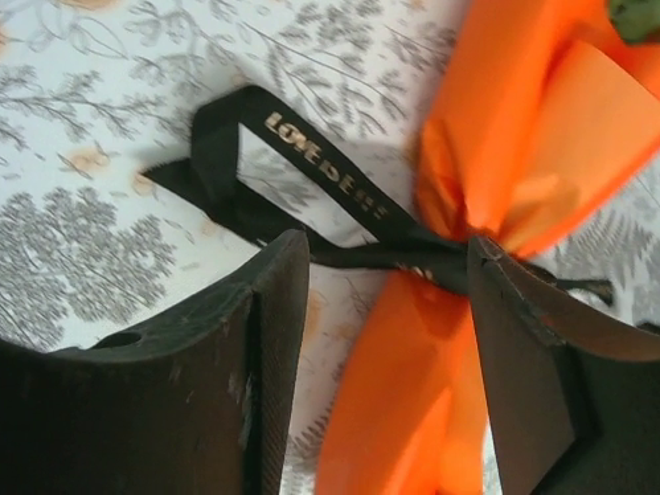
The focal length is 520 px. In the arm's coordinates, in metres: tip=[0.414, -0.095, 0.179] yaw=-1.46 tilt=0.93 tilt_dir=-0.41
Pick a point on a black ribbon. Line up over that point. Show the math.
Black ribbon: at (204, 178)
Spot straight below the gripper: (224, 188)
Error right in the image ≈ -0.010 m
Error up in the image ≈ 0.006 m
Image right, in the arm's axes = (cos(yaw), sin(yaw)) = (cos(-1.46), sin(-1.46)) = (0.111, -0.994)
Image up, in the arm's axes = (-sin(yaw), cos(yaw)) = (0.994, 0.111)
Move = error right · image right + error up · image up = -0.010 · (0.111, -0.994) + 0.006 · (0.994, 0.111) = (0.005, 0.011) m
Target = tip + move = (0.414, -0.095) + (0.005, 0.011) = (0.419, -0.084) m
Length of the move = √(0.005² + 0.011²) = 0.012 m
Lined up before moving (within 0.02 m)? 0.012 < 0.02, so yes
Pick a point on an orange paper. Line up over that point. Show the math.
Orange paper: at (550, 110)
Spot straight below the gripper: (224, 188)
Error right in the image ≈ 0.188 m
Error up in the image ≈ 0.043 m
Image right, in the arm's axes = (cos(yaw), sin(yaw)) = (cos(-1.46), sin(-1.46)) = (0.111, -0.994)
Image up, in the arm's axes = (-sin(yaw), cos(yaw)) = (0.994, 0.111)
Move = error right · image right + error up · image up = 0.188 · (0.111, -0.994) + 0.043 · (0.994, 0.111) = (0.064, -0.182) m
Target = tip + move = (0.414, -0.095) + (0.064, -0.182) = (0.478, -0.277) m
Length of the move = √(0.064² + (-0.182)²) = 0.193 m
Lined up before moving (within 0.02 m)? 0.193 ≥ 0.02, so no
